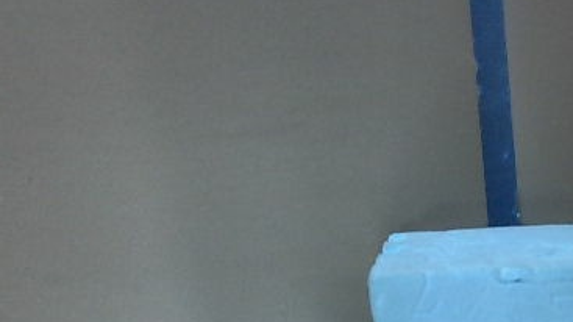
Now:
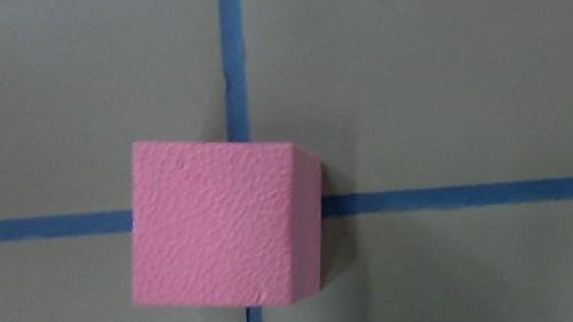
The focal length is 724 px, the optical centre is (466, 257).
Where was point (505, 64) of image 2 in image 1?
out of view
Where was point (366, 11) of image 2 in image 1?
out of view
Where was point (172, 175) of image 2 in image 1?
out of view
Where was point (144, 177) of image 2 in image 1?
out of view
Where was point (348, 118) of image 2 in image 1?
out of view
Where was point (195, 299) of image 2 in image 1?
out of view
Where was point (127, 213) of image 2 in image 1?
out of view
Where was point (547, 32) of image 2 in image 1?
out of view
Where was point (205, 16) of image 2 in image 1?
out of view
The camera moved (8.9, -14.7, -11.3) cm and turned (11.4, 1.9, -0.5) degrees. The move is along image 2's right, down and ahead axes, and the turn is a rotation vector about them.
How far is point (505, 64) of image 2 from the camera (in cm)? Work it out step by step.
Match in image 1: out of view, so can't triangulate
Depth ~ 33.2 cm
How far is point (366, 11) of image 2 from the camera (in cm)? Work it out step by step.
Match in image 1: out of view, so can't triangulate
Depth ~ 32.9 cm
